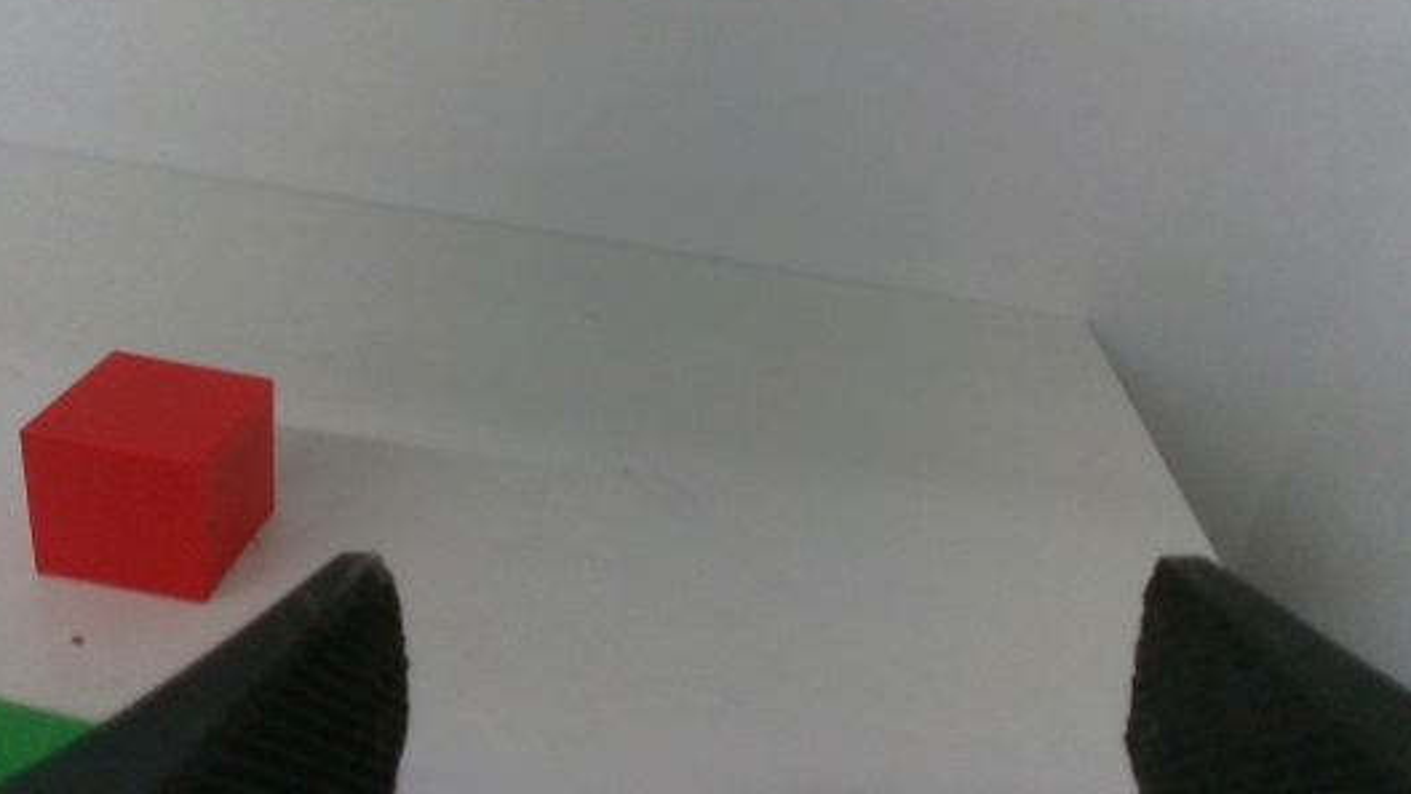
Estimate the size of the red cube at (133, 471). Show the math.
Real size ~ 7.6 cm
Opposite edges: (24, 452), (274, 496)
Size in pixels = sqrt((274 - 24)**2 + (496 - 452)**2) = 254 px
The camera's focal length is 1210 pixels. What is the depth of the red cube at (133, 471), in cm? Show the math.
Depth = focal length * real size / size in pixels = 1210 * 7.6 / 254 = 36.2 cm
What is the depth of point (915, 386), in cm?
56.2
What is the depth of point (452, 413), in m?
0.465
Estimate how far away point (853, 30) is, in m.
0.603
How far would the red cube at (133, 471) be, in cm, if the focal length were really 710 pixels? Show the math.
Depth = focal length * real size / size in pixels = 710 * 7.6 / 254 = 21.2 cm
